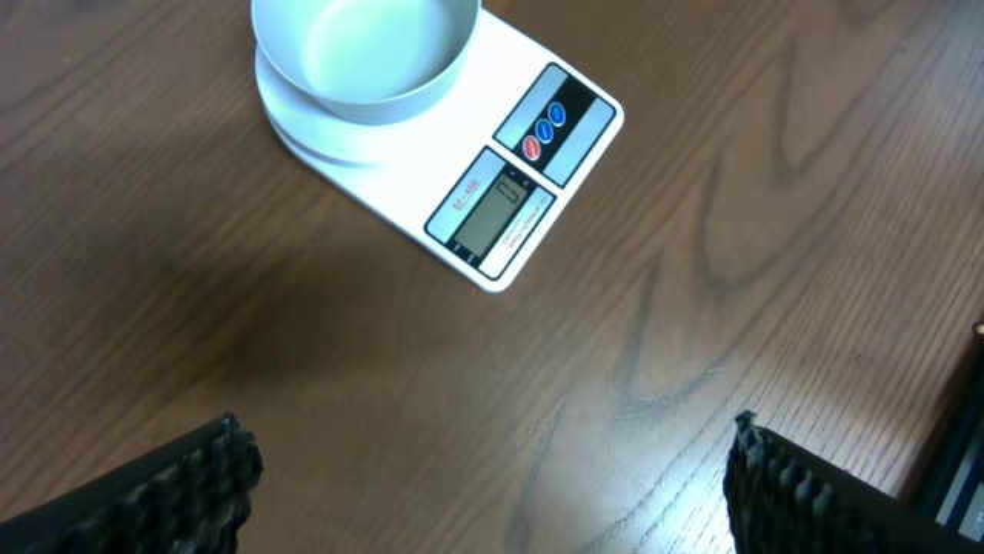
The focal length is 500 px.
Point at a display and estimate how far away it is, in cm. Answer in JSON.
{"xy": [494, 213], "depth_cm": 30.5}
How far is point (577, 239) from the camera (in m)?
0.322
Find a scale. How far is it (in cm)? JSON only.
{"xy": [469, 171], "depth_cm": 30.7}
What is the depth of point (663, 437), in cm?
29.9
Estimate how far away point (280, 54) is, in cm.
26.4
